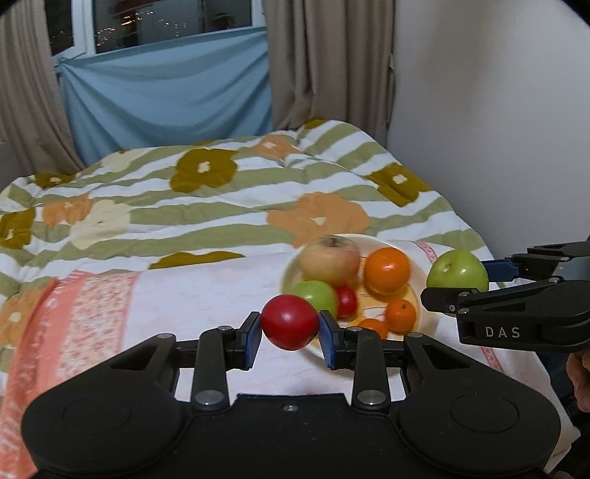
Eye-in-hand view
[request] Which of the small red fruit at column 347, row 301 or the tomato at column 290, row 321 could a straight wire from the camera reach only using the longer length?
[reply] The small red fruit
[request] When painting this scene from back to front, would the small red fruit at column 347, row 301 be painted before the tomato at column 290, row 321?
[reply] Yes
